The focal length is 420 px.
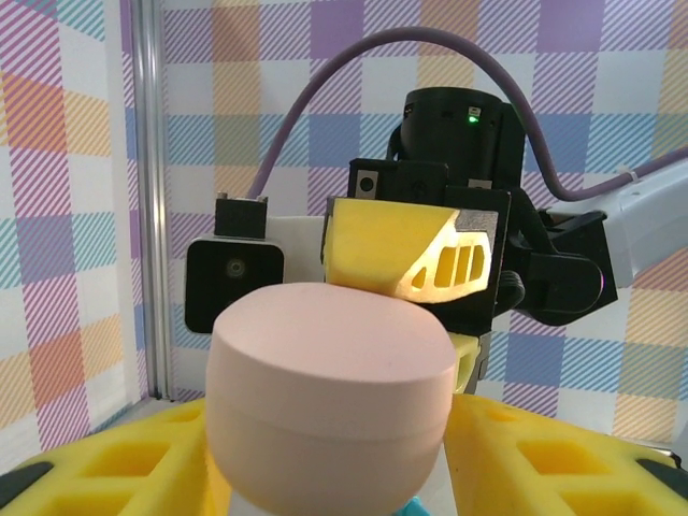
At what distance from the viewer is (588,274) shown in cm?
23.7

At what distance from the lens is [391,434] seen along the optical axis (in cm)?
5.9

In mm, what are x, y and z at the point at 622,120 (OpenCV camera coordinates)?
(427, -208, 626)

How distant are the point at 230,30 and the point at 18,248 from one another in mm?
475

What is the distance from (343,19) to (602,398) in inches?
29.48

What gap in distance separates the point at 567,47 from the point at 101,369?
0.894 metres

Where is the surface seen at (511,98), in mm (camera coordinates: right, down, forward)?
(96, -89, 233)

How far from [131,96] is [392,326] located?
80.6cm

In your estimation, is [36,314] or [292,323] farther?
[36,314]

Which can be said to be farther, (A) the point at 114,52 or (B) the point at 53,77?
(A) the point at 114,52

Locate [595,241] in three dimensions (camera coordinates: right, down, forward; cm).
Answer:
(15.5, -1.1, 25.2)

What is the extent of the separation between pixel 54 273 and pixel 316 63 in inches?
20.26

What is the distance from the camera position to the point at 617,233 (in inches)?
10.08

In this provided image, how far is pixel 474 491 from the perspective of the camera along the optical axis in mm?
73

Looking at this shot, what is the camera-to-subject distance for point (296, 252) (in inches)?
7.31

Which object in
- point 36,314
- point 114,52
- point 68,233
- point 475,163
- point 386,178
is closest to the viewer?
point 386,178

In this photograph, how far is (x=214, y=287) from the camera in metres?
0.177

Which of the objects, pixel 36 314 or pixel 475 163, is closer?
pixel 475 163

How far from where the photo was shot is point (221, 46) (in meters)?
0.722

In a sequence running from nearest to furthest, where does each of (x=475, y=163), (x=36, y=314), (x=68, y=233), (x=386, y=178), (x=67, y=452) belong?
(x=67, y=452) → (x=386, y=178) → (x=475, y=163) → (x=36, y=314) → (x=68, y=233)

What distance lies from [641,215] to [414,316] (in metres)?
0.255

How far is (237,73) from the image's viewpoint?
72.5 centimetres

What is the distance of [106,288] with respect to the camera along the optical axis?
2.297 feet
